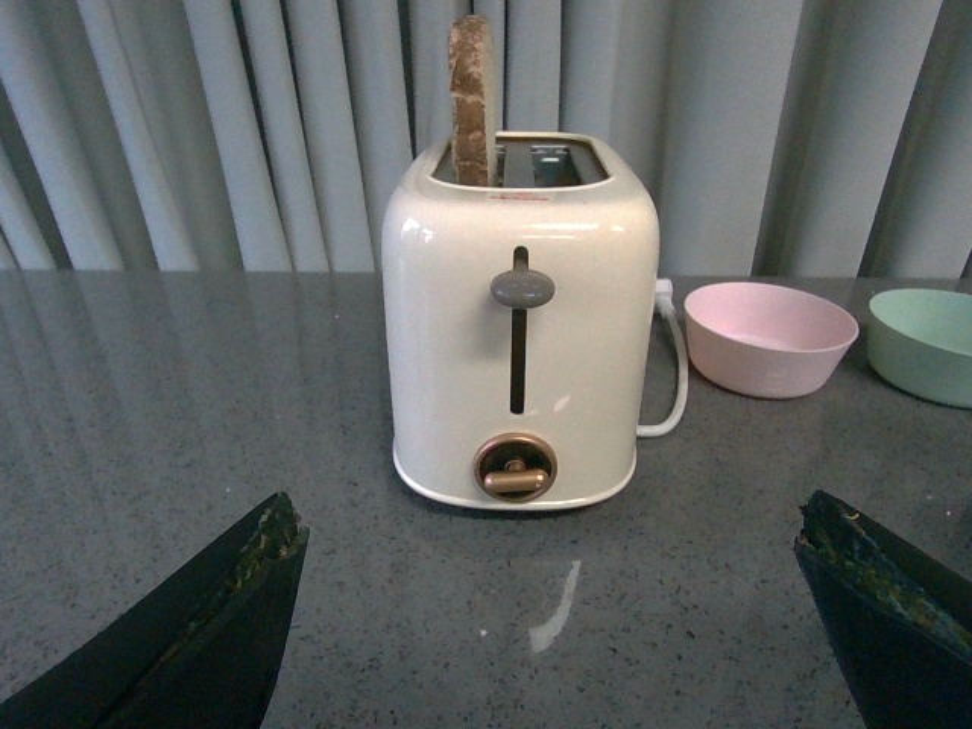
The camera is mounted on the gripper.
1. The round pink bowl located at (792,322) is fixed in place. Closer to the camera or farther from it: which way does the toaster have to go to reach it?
farther
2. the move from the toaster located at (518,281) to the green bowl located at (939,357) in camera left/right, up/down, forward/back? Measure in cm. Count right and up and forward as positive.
[28.3, -2.4, 16.6]
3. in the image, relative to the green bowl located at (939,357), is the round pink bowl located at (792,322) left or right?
left
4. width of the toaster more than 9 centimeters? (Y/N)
Y
